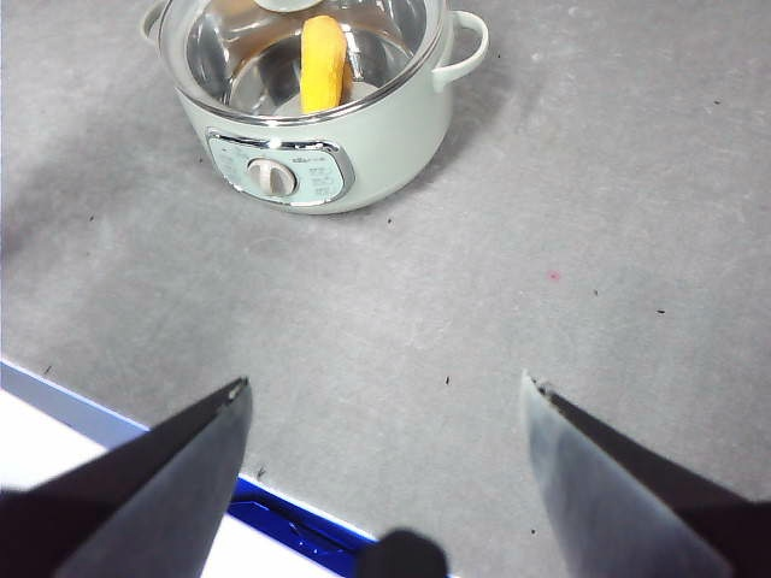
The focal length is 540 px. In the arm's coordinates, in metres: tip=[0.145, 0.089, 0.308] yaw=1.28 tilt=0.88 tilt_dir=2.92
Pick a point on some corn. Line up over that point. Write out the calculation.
Corn: at (322, 62)
Spot straight below the gripper: (421, 523)
Offset right in the picture ~ -0.084 m
Offset up in the picture ~ 0.377 m
Picture right, in the arm's axes = (cos(yaw), sin(yaw)) = (cos(1.28), sin(1.28)) = (0.287, 0.958)
Picture up, in the arm's axes = (-sin(yaw), cos(yaw)) = (-0.958, 0.287)
Move = offset right * picture right + offset up * picture up = -0.084 * (0.287, 0.958) + 0.377 * (-0.958, 0.287) = (-0.385, 0.028) m
Goal = tip + move = (0.145, 0.089) + (-0.385, 0.028) = (-0.240, 0.117) m
Length of the move = sqrt((-0.385)**2 + 0.028**2) = 0.386 m
Lined up before the move (within 0.02 m)? 0.386 >= 0.02, so no
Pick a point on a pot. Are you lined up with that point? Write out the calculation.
Pot: at (315, 134)
Spot straight below the gripper: (421, 523)
Offset right in the picture ~ -0.075 m
Offset up in the picture ~ 0.256 m
Picture right, in the arm's axes = (cos(yaw), sin(yaw)) = (cos(1.28), sin(1.28)) = (0.287, 0.958)
Picture up, in the arm's axes = (-sin(yaw), cos(yaw)) = (-0.958, 0.287)
Move = offset right * picture right + offset up * picture up = -0.075 * (0.287, 0.958) + 0.256 * (-0.958, 0.287) = (-0.267, 0.002) m
Goal = tip + move = (0.145, 0.089) + (-0.267, 0.002) = (-0.122, 0.091) m
Length of the move = sqrt((-0.267)**2 + 0.002**2) = 0.267 m
Lined up (within 0.02 m)? 0.267 >= 0.02, so no
